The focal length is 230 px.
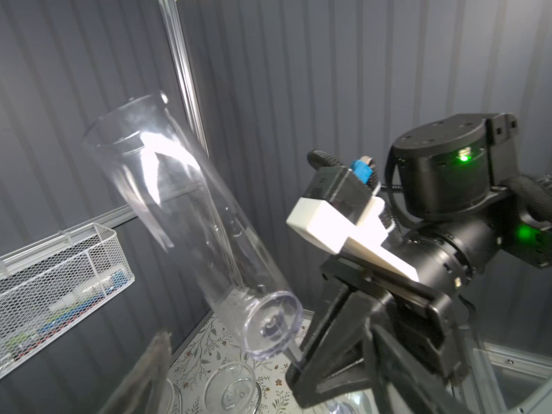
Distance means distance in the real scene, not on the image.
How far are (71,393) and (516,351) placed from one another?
106.8cm

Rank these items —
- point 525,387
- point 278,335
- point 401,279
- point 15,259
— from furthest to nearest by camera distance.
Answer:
1. point 525,387
2. point 15,259
3. point 401,279
4. point 278,335

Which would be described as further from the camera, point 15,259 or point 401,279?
point 15,259

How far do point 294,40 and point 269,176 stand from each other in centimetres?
33.5

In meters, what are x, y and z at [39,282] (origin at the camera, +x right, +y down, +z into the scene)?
(-0.392, 0.116, 0.367)

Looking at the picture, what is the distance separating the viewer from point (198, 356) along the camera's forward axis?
696 millimetres

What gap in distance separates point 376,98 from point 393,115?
0.05 m

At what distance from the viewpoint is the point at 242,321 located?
0.13 meters

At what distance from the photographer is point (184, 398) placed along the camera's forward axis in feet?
1.95

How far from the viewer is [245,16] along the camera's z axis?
0.58 m

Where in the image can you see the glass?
[193, 230]

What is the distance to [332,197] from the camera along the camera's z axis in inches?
5.37

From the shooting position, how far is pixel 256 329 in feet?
0.42

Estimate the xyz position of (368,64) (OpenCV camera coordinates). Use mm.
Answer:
(201, -291, 516)

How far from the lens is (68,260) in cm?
37.1

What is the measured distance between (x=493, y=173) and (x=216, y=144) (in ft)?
2.33

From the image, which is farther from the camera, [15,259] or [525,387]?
[525,387]

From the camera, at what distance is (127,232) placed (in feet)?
1.92
